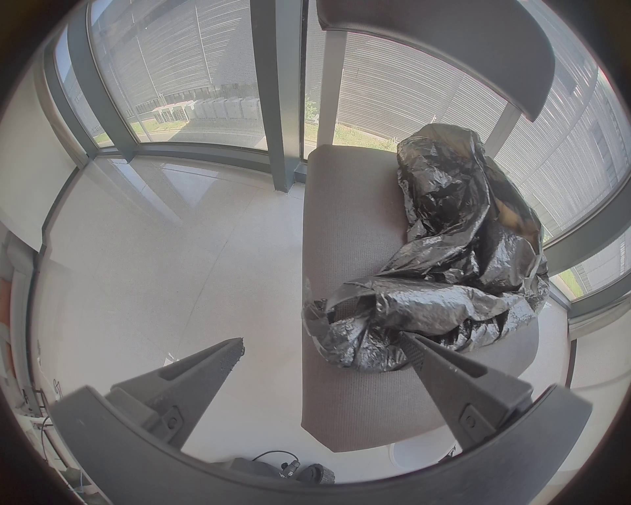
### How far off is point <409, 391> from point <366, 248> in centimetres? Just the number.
13.7

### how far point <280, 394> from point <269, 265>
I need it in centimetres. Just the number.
44.0

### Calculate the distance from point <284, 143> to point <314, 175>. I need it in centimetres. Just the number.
40.4

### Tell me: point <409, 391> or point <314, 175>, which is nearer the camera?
point <409, 391>

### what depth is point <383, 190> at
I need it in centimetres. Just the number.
19.2

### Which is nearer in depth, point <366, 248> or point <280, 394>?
point <366, 248>

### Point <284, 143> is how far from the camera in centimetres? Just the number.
50.2

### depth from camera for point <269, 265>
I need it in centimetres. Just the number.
60.5

